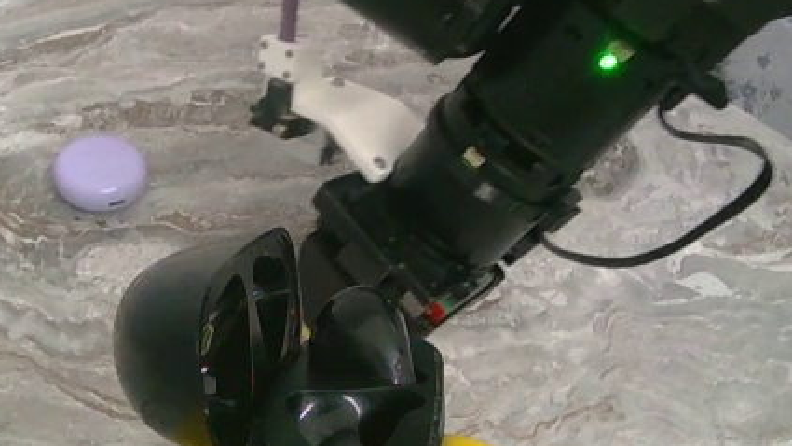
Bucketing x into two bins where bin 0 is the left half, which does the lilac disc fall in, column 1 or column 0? column 0
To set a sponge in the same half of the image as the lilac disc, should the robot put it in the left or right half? left
